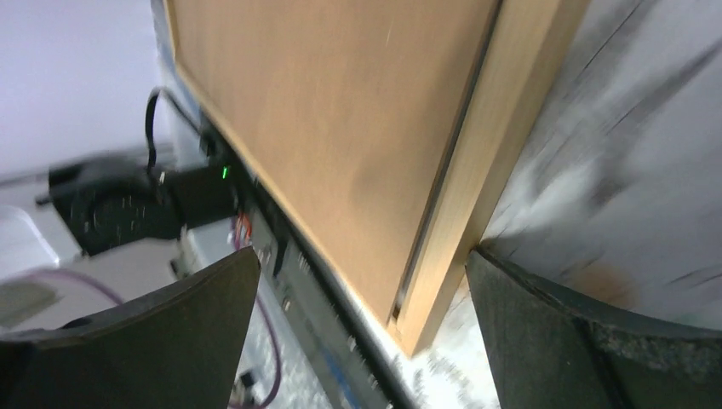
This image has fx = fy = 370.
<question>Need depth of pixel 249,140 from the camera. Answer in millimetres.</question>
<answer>The camera is 285 mm from pixel 249,140.</answer>
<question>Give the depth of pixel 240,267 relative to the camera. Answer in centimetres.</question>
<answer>Its depth is about 12.6 cm.</answer>
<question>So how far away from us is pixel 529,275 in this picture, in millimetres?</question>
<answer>About 105 mm from the camera.</answer>
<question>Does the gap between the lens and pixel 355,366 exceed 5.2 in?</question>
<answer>Yes.</answer>
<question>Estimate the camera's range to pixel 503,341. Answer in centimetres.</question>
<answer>The depth is 11.1 cm.</answer>
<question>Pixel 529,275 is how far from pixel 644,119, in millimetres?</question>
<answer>I get 49 mm.</answer>
